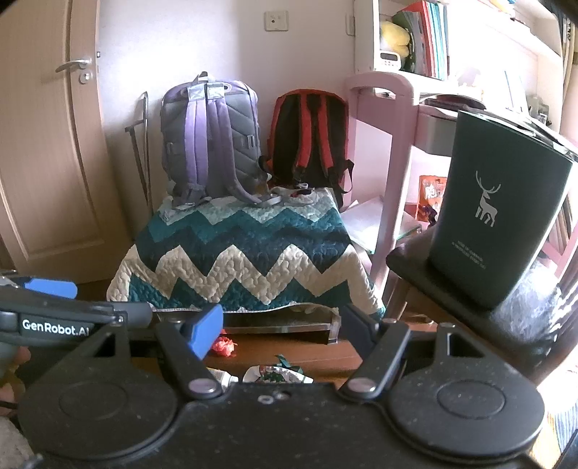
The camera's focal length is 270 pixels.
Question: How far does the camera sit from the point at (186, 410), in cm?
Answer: 4.7 centimeters

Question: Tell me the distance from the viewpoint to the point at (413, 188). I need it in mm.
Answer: 1065 millimeters

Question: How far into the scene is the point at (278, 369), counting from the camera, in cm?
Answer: 68.4 centimeters

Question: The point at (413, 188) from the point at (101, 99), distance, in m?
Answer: 1.367 meters

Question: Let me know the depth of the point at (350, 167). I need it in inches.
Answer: 34.5 inches

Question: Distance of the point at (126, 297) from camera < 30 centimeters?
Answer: nope

